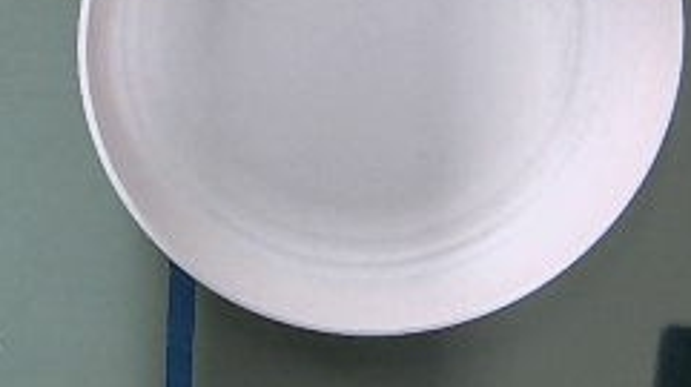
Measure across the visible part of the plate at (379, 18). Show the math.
Physical size ≈ 19.5 cm
Edge pixels: (78, 40), (680, 40)
Size in the image = 680 − 78 = 602 px
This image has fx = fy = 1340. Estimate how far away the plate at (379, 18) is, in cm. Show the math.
Distance from the camera = focal length × physical size ÷ size in the image = 1340 × 19.5 ÷ 602 = 43.4 cm
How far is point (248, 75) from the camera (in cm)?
45.6
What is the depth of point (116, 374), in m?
0.487
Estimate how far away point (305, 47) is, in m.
0.455
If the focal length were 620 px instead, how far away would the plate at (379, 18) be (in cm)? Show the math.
Distance from the camera = focal length × physical size ÷ size in the image = 620 × 19.5 ÷ 602 = 20.1 cm
